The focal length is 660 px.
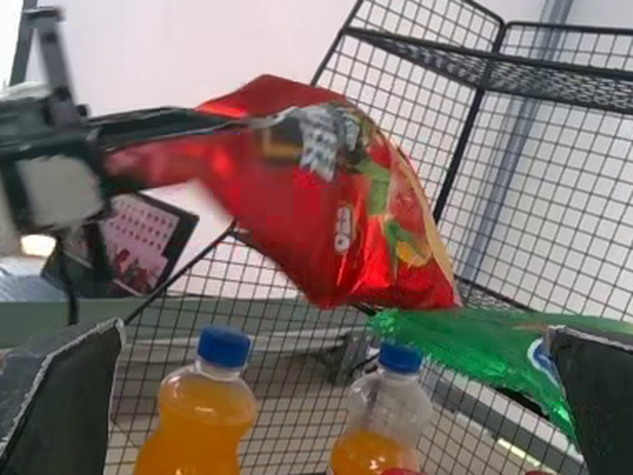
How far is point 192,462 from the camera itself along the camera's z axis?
1.128ft

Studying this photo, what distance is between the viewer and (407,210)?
11.22 inches

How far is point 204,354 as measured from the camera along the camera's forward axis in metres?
0.358

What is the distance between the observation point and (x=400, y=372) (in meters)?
0.417

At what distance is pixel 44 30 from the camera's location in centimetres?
28.1

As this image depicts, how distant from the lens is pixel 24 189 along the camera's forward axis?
24.9 centimetres

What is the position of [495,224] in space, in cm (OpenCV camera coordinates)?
(24.3, -1.7, 91.4)

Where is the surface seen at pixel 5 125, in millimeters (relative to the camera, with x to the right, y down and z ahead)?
(-120, -43, 251)

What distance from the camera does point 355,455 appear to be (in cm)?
41.1

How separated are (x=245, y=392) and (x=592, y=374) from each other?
29.5 cm

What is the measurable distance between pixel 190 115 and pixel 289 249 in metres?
0.068

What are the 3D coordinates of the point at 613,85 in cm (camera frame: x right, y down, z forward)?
(14.1, -7.2, 32.2)

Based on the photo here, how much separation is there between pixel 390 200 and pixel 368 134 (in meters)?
0.031

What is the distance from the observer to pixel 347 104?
11.67 inches

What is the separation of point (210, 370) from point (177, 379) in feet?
0.075

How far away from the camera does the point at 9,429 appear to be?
0.208 ft
